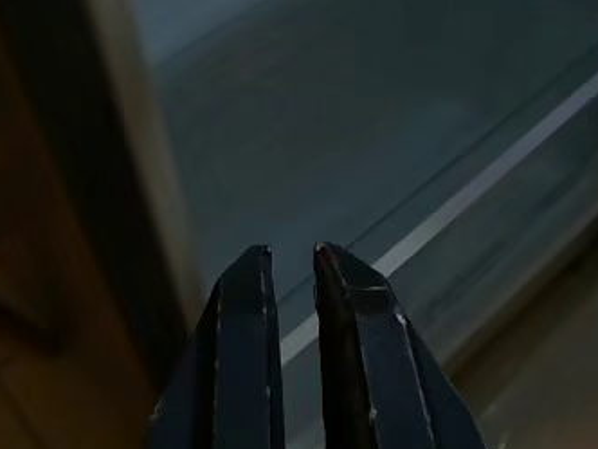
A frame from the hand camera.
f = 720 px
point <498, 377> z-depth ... 28.0 inches
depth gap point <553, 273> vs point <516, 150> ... 9.0 inches
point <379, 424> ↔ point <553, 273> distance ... 28.1 inches
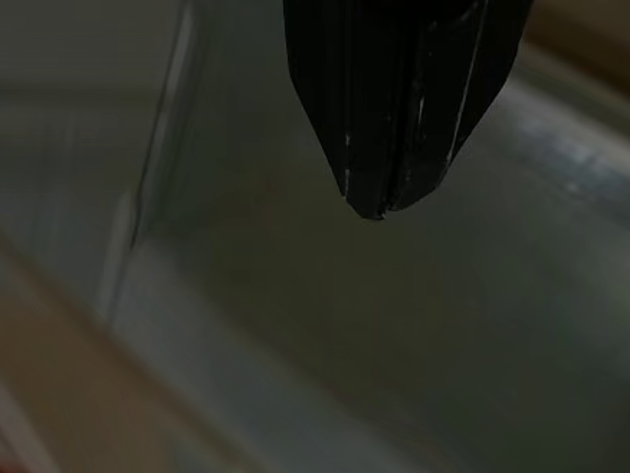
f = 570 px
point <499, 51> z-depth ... 2.9 inches
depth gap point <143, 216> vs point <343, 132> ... 15.5 inches
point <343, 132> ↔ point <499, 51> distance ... 0.9 inches
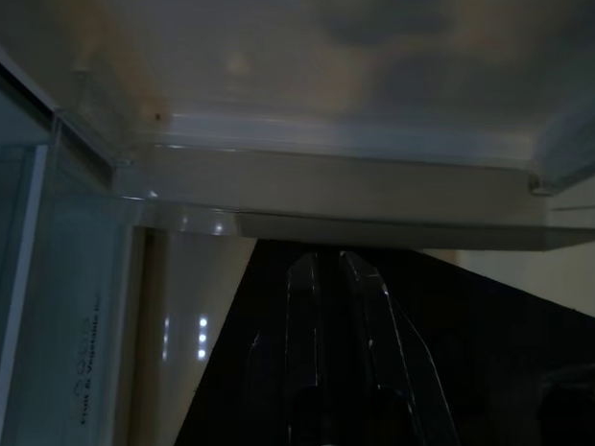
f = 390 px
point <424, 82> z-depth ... 12.0 inches
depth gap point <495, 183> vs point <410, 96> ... 2.1 inches
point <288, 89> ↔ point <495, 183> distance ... 8.7 inches
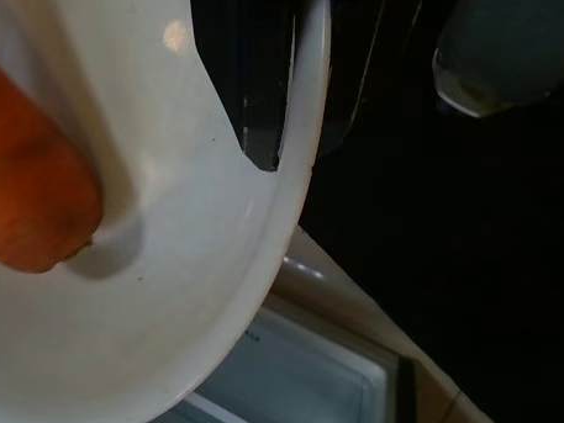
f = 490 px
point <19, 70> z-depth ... 5.6 inches
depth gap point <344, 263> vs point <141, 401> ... 23.2 inches
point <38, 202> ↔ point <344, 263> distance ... 23.0 inches
